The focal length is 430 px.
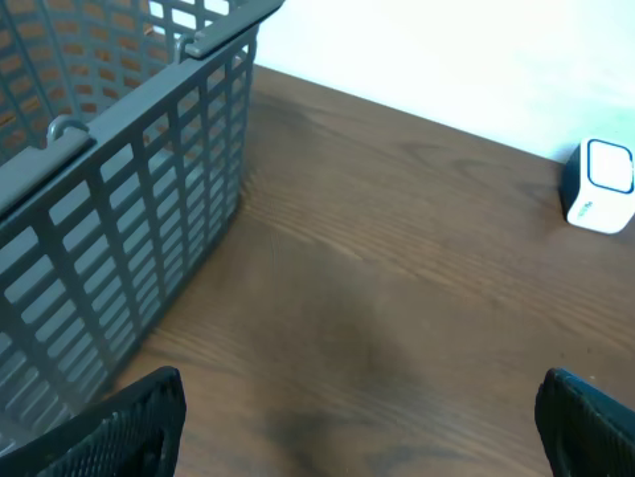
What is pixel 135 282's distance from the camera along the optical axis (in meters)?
0.342

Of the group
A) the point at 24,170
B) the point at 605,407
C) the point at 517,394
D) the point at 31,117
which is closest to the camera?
the point at 605,407

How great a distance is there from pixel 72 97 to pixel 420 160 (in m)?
0.467

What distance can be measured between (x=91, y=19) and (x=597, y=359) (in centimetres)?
66.2

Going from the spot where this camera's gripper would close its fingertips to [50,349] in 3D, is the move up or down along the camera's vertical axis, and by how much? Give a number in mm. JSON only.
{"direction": "down", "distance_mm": 33}

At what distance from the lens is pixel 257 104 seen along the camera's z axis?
0.707 m

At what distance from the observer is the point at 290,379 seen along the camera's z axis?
1.397 feet

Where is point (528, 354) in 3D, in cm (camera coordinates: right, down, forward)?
(24.0, 13.2, 46.6)

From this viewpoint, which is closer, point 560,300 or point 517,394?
point 517,394

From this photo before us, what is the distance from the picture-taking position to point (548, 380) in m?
0.086

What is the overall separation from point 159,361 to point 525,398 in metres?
0.375

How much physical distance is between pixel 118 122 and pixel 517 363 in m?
0.444

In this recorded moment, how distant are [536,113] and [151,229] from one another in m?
0.610

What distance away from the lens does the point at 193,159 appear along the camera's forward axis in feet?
1.167

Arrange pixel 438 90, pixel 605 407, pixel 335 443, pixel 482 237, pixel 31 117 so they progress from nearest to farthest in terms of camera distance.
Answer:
pixel 605 407, pixel 335 443, pixel 31 117, pixel 482 237, pixel 438 90

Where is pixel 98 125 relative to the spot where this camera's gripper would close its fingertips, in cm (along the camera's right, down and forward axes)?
(-11.4, -8.9, 12.4)

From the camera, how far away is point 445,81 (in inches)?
26.68

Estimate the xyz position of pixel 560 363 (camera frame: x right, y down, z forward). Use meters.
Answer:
(0.276, 0.142, 0.462)

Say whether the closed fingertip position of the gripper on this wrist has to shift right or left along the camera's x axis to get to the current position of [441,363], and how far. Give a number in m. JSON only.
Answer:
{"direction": "right", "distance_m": 0.125}

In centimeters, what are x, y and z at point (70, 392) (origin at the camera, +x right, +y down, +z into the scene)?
(-17.5, 11.0, 32.2)

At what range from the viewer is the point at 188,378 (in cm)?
41.9

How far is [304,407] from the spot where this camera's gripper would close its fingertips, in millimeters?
341

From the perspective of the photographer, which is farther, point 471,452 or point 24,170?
point 471,452

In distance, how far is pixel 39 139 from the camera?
514 millimetres

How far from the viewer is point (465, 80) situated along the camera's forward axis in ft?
2.183

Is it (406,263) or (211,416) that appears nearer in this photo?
(211,416)

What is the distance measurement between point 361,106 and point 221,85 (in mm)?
445
